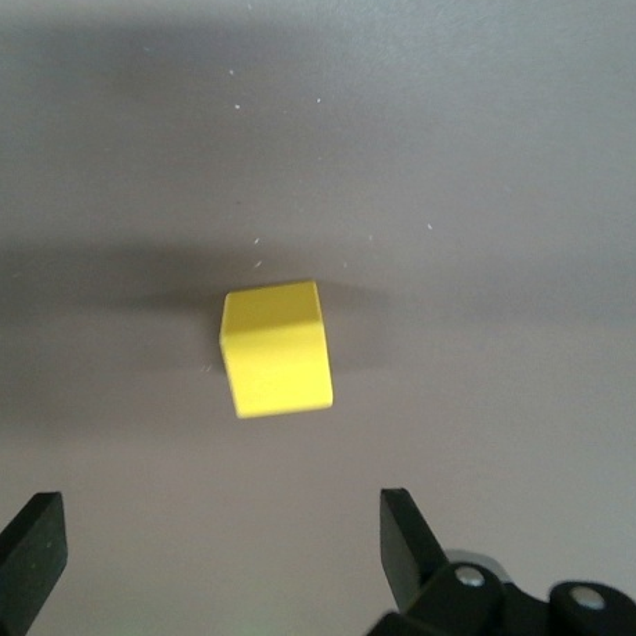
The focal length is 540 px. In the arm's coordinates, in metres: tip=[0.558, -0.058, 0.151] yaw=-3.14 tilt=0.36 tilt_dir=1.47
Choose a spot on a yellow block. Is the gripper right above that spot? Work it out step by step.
Yellow block: pixel (275, 351)
Spot straight below the gripper: (242, 315)
Gap right in the image ≈ 0.016 m
Gap up in the image ≈ -0.013 m
Image right, in the arm's axes = (cos(yaw), sin(yaw)) = (cos(-3.14), sin(-3.14)) = (-1.000, -0.002)
Image up, in the arm's axes = (-sin(yaw), cos(yaw)) = (0.002, -1.000)
Move = gap right * image right + gap up * image up = 0.016 * (-1.000, -0.002) + (-0.013) * (0.002, -1.000) = (-0.016, 0.013) m
Target = tip + move = (0.558, -0.058) + (-0.016, 0.013) = (0.542, -0.045) m
Length of the move = sqrt((-0.016)^2 + 0.013^2) = 0.021 m
Lined up (within 0.02 m)? 0.021 >= 0.02, so no
